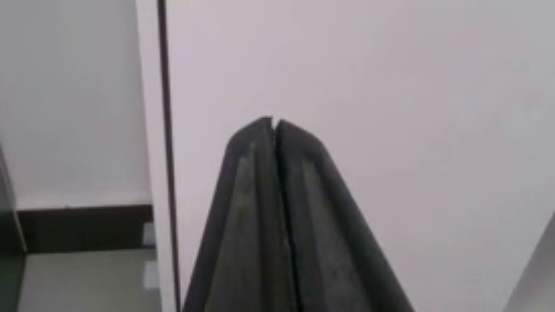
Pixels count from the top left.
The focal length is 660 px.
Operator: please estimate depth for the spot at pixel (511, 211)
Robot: 17.7 inches
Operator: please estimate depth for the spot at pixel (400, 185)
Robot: 16.3 inches
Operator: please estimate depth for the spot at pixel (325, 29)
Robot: 12.9 inches
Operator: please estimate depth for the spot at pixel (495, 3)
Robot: 13.2 inches
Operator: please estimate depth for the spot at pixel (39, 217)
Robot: 30.8 inches
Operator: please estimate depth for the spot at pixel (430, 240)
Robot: 18.0 inches
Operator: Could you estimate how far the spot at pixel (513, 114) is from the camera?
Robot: 15.3 inches
